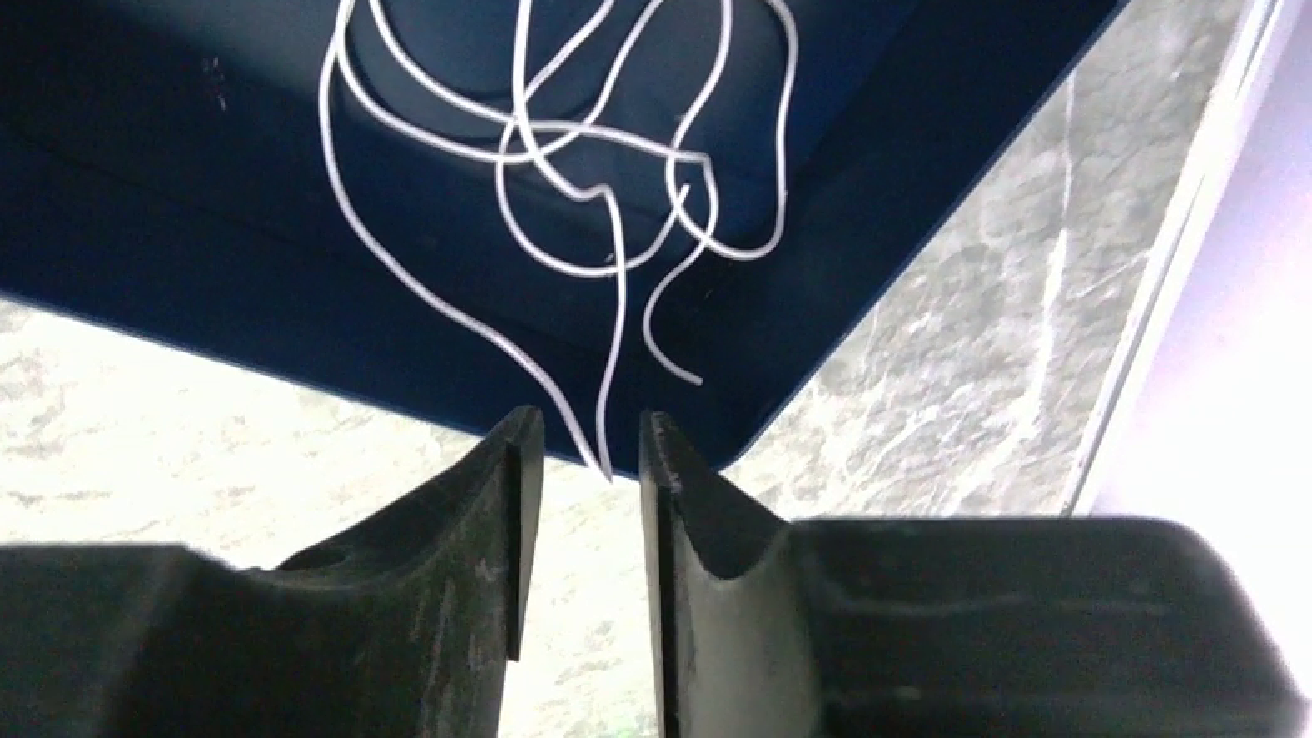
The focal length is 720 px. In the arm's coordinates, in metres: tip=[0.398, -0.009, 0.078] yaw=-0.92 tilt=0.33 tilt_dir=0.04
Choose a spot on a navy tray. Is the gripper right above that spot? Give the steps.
Navy tray: pixel (119, 197)
Going straight down, the gripper lands at: (552, 265)
Offset right in the picture ≈ -0.099 m
Offset up in the picture ≈ 0.034 m
Picture right, in the arm's axes = (cos(yaw), sin(yaw)) = (cos(-0.92), sin(-0.92)) = (0.606, -0.796)
Picture up, in the arm's axes = (-sin(yaw), cos(yaw)) = (0.796, 0.606)
Move = offset right × picture right + offset up × picture up = -0.099 × (0.606, -0.796) + 0.034 × (0.796, 0.606) = (-0.033, 0.099) m
New position = tip + move = (0.398, -0.009) + (-0.033, 0.099) = (0.365, 0.090) m
Length of the move = √((-0.033)² + 0.099²) = 0.104 m
Lined up (within 0.02 m)? 0.104 ≥ 0.02, so no
